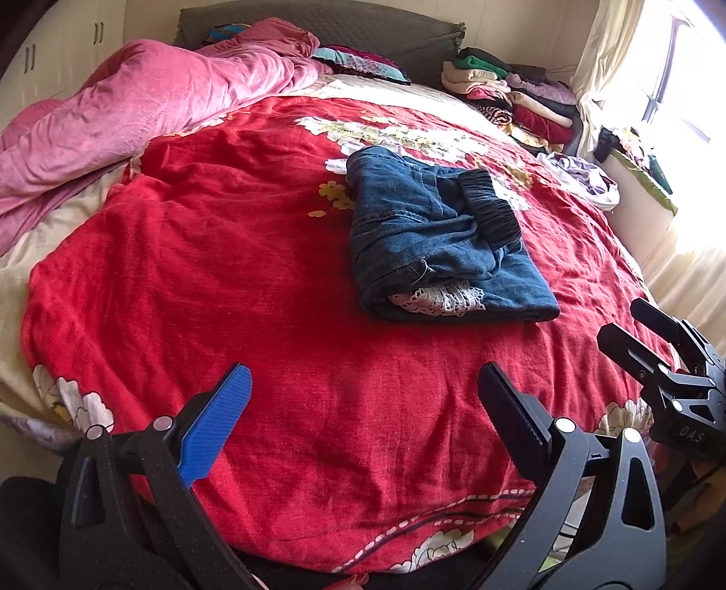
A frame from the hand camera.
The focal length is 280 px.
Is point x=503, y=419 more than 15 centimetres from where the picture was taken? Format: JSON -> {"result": false}
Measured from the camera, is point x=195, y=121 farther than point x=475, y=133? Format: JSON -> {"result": false}
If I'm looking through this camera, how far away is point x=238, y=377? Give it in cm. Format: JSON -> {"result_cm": 9.9}
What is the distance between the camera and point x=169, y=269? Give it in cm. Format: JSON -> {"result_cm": 17.4}
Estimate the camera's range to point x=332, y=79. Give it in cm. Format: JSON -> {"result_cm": 106.3}
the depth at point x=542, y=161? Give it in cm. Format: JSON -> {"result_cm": 130.9}
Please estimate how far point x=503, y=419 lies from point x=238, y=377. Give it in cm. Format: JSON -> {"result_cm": 10.0}
